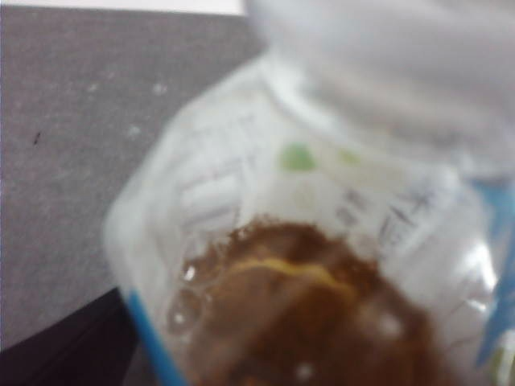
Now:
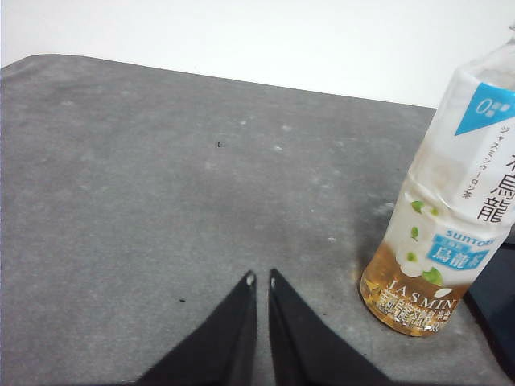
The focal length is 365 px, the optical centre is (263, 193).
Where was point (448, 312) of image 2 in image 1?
out of view
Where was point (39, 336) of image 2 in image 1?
out of view
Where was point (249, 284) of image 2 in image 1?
on the gripper
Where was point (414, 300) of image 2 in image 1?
out of view
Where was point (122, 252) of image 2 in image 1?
out of view
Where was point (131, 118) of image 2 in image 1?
out of view
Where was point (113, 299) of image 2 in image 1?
out of view
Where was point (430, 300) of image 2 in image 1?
out of view
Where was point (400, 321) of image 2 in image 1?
out of view
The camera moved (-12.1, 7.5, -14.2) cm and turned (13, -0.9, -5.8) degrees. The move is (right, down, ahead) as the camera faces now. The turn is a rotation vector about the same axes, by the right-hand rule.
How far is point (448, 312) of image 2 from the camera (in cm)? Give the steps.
In image 1: out of view, so can't triangulate
Depth ≈ 24.2 cm
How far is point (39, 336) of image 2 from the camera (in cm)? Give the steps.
In image 1: out of view, so can't triangulate
Depth ≈ 21.8 cm
